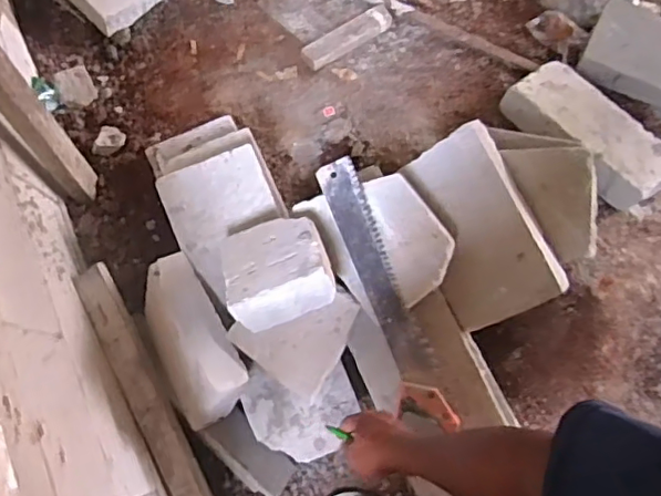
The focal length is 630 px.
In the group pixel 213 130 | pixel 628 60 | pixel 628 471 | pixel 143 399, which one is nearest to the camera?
pixel 628 471

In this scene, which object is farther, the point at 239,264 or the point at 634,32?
the point at 634,32

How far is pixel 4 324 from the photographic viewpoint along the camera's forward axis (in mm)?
845

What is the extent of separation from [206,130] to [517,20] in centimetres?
84.7

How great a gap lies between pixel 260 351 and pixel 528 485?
28.49 inches

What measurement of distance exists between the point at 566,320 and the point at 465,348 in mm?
257

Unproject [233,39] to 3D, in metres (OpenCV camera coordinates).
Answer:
(-0.240, -0.515, 1.554)

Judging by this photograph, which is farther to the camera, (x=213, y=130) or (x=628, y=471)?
(x=213, y=130)

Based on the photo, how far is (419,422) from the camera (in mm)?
1059

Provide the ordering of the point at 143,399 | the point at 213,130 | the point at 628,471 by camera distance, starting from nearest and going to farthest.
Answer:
the point at 628,471 → the point at 143,399 → the point at 213,130

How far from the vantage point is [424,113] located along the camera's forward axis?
1420 millimetres

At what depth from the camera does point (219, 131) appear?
1315 mm

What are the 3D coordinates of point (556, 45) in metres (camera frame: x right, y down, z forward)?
(0.567, -0.507, 1.565)

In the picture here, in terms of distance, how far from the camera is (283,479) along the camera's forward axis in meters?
1.236

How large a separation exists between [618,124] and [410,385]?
2.373ft

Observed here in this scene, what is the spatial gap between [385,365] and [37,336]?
21.73 inches

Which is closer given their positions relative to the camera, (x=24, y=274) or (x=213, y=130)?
(x=24, y=274)

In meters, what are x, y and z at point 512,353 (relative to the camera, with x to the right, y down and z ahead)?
(0.370, 0.216, 1.272)

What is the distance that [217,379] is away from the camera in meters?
1.058

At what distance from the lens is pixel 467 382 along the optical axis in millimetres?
1089

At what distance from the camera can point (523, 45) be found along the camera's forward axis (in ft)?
5.099

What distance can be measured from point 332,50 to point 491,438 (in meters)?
1.189

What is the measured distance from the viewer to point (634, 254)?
1.278 m
